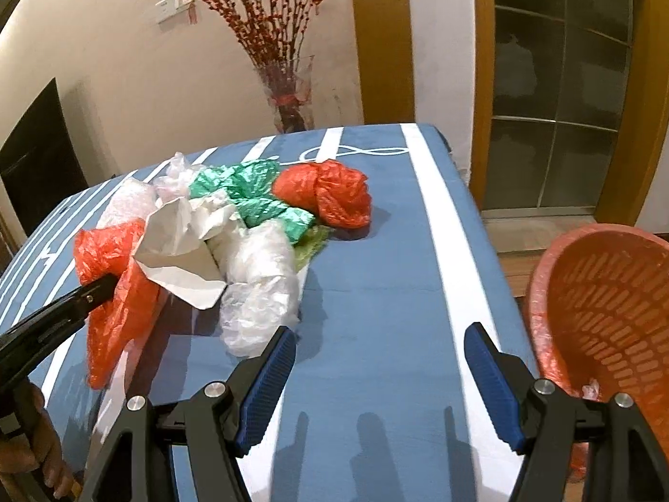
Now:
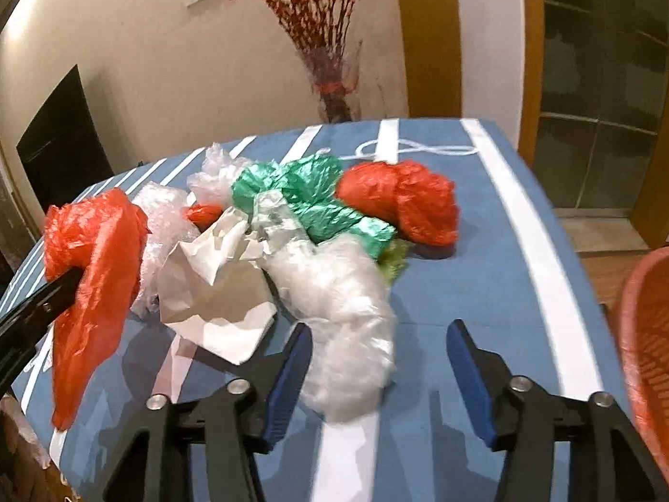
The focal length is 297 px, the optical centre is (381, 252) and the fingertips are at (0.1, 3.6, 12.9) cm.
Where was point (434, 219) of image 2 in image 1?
[346, 206]
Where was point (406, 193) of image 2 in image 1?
[323, 185]
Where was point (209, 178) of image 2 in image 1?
[171, 181]
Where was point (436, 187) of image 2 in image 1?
[349, 179]
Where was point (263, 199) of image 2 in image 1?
[213, 197]
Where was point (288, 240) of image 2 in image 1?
[229, 228]
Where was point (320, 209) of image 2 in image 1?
[254, 202]
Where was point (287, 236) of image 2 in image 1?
[229, 225]
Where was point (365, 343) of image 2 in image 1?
[268, 297]
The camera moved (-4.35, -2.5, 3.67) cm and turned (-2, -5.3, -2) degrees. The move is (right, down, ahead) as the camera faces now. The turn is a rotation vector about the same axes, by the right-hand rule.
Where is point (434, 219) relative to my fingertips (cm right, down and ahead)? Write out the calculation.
In image 1: (346, 206)
Lens distortion: small
With the camera's turn undone = (346, 206) rotated by (2, 5.3, 2) degrees = (375, 195)
Parallax in x = 375 - 434 = -59 px
Pixels from centre = 375 - 381 = -6 px
Depth = (focal length × move right - pixels from centre × move ahead) / parallax = (297 × (-4.35) - (-6) × 3.67) / (-59) = (-1291.95 - (-22.02)) / (-59) = -1269.93 / (-59) = 21.5 cm
Right of the camera = (x - centre x) × depth / focal length = (434 - 381) × 21.5 / 297 = 3.8 cm
Down from the camera = (y - centre y) × depth / focal length = (219 - 252) × 21.5 / 297 = -2.4 cm
From the fingertips = (right, down, depth) - fingertips = (3.8, -2.4, 21.5) - (0.1, 3.6, 12.9) = (3.7, -6.0, 8.6) cm
Would closing now pinch that exact spot? no
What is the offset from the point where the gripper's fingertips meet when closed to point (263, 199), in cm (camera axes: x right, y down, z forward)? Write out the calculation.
In image 1: (213, 197)
Lens distortion: too large to triangulate
Depth ≈ 18.8 cm
Right of the camera ≈ -8.0 cm
Down from the camera ≈ -3.6 cm
From the fingertips = (right, down, depth) - fingertips = (-8.0, -3.6, 18.8) - (0.1, 3.6, 12.9) = (-8.1, -7.2, 5.9) cm
Would closing now pinch that exact spot? no
